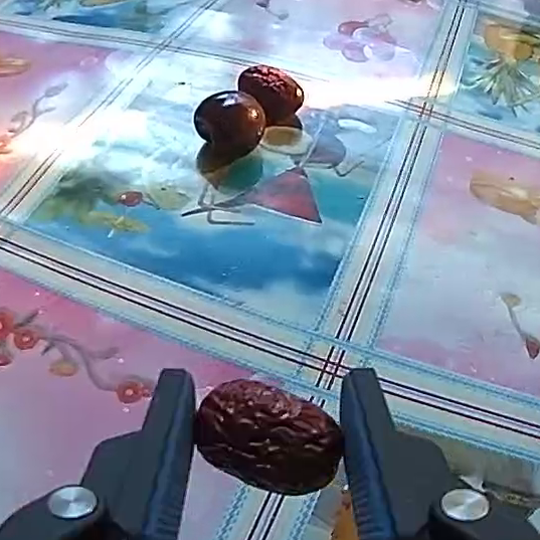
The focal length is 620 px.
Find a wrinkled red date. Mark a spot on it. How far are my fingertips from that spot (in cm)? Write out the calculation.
Where the fingertips would meet: at (268, 404), depth ≈ 12.9 cm
Wrinkled red date: at (267, 435), depth ≈ 10.9 cm
Ahead = object depth - fingertip depth = 10.9 - 12.9 = -2.0 cm
Right of the fingertips ≈ 0.0 cm
Down from the fingertips ≈ 0.0 cm
Straight-line distance = √(ahead² + right² + down²) = √((-2.0)² + 0.0² + 0.0²) = 2.0 cm
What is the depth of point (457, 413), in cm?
18.1
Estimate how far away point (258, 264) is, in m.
0.220
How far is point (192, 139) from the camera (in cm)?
26.5
